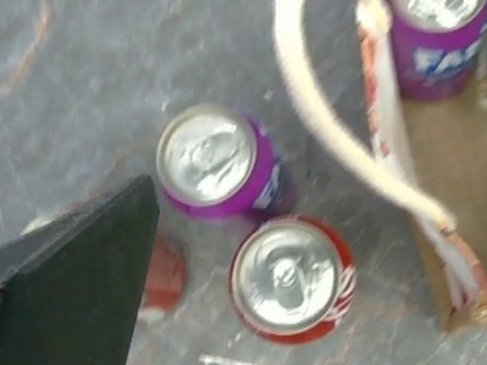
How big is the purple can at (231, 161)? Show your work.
Actual span ≈ 6.8 cm
Edges: (155, 159), (280, 163)
Span in the image = √((280 - 155)² + (163 - 159)²) = 125 px
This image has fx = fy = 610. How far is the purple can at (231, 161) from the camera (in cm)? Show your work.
Distance from the camera = focal length · actual span / span in the image = 610 · 6.8 / 125 = 33.2 cm
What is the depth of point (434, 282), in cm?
40.1
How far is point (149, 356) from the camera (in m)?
0.40
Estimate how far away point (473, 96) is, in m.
0.44
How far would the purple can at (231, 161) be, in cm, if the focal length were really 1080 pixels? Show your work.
Distance from the camera = focal length · actual span / span in the image = 1080 · 6.8 / 125 = 58.8 cm
